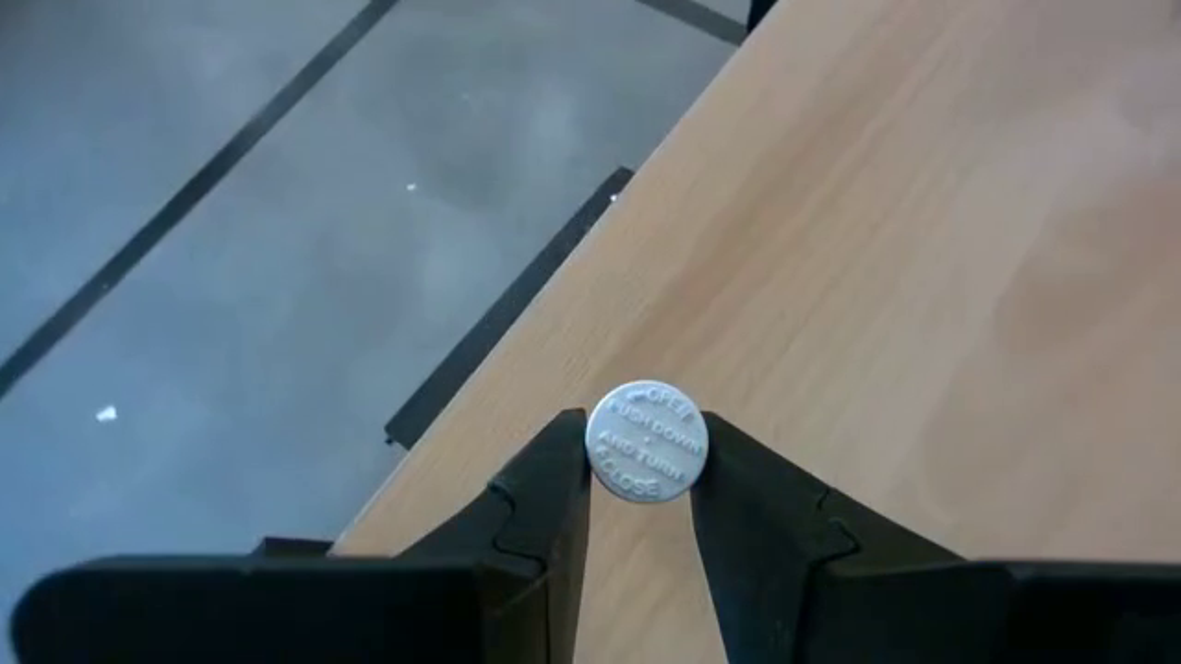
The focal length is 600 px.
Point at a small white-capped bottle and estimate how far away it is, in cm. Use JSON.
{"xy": [644, 443], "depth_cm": 9.3}
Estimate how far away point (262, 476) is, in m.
1.217
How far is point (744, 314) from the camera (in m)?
0.175
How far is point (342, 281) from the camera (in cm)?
135.4
